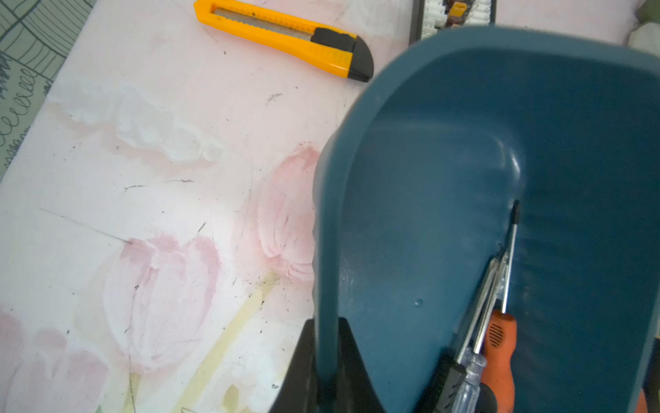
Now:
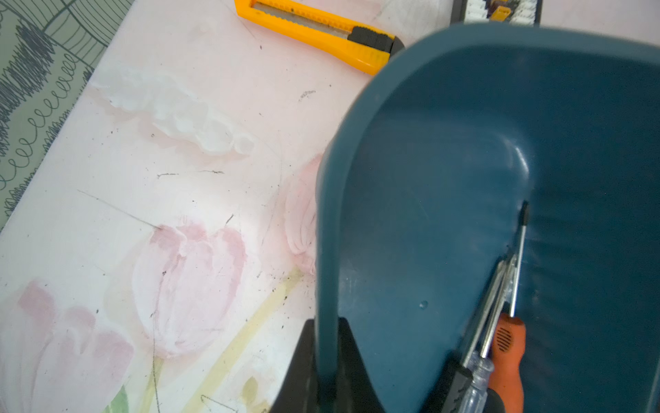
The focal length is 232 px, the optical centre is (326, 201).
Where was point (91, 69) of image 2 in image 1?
[51, 83]
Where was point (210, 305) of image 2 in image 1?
[185, 315]
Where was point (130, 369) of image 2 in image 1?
[106, 388]
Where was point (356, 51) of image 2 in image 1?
[320, 52]
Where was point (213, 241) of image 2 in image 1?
[185, 251]
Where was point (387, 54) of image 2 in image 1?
[349, 53]
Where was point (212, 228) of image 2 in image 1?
[184, 237]
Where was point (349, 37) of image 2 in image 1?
[311, 39]
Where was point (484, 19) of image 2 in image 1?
[443, 15]
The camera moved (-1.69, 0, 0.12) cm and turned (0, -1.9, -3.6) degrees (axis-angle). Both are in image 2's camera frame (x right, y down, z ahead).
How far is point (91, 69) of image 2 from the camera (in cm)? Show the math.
Same point in image 1: (51, 83)
Lens distortion: small, but non-square pixels can throw off triangulation
Depth ~ 20.4 cm
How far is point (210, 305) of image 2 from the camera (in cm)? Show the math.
Same point in image 1: (185, 315)
Lens distortion: small, but non-square pixels can throw off triangulation
Depth ~ 18.4 cm
